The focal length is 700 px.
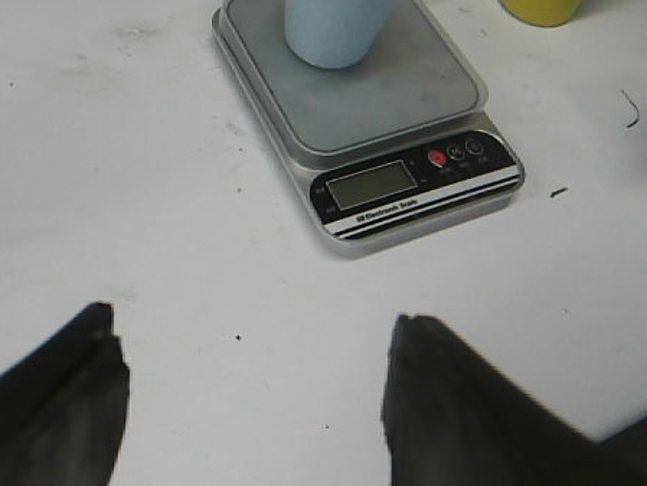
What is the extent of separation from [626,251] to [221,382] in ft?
0.896

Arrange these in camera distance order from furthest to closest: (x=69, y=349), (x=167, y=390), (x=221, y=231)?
1. (x=221, y=231)
2. (x=167, y=390)
3. (x=69, y=349)

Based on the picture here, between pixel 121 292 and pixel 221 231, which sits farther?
pixel 221 231

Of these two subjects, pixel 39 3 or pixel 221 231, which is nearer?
pixel 221 231

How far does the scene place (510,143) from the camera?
1.636 feet

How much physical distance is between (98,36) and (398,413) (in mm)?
430

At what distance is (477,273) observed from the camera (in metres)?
0.439

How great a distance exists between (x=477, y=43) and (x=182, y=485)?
1.255ft

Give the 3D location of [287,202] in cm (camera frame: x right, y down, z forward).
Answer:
(-2.2, -2.5, 43.7)

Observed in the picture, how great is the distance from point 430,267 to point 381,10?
15.5 cm

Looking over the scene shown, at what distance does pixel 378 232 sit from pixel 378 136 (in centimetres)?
6.2

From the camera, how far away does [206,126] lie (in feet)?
1.489

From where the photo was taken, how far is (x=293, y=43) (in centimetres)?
44.1

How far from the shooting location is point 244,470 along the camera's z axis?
0.355 metres

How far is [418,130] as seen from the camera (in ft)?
1.460

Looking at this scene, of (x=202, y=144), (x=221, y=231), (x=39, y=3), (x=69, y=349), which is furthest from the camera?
(x=39, y=3)

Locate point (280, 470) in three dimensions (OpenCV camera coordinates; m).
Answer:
(-0.022, 0.112, 0.358)

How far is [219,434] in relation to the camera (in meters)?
0.360

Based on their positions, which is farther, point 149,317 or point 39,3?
point 39,3

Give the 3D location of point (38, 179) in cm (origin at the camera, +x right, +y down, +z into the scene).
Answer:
(-17.0, -3.8, 41.0)

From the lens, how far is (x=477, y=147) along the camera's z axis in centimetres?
46.2

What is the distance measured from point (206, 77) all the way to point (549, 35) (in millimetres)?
277

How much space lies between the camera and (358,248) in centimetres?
42.9
